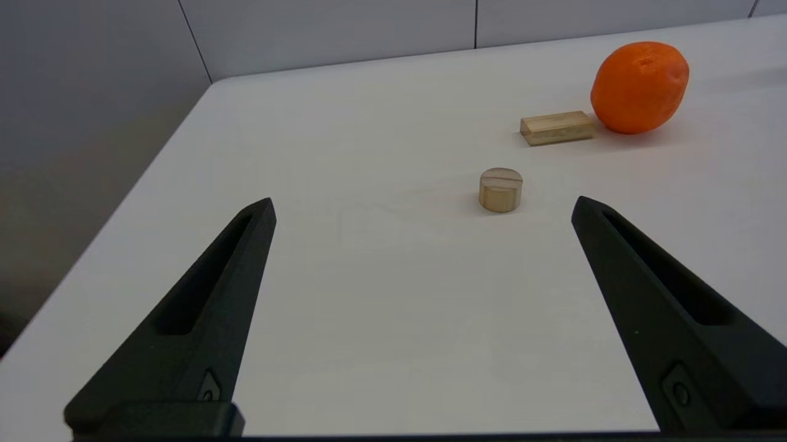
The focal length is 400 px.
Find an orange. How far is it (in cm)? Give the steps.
Pixel: (640, 81)
Edges: (597, 75), (681, 99)
Apparent size = sqrt((681 - 597)**2 + (99 - 75)**2) = 87 px
Real size ~ 7.0 cm
Distance = focal length * real size / apparent size = 400 * 7.0 / 87 = 32.2 cm
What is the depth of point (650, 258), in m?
0.093
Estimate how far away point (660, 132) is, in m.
0.366
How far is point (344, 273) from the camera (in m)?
0.270
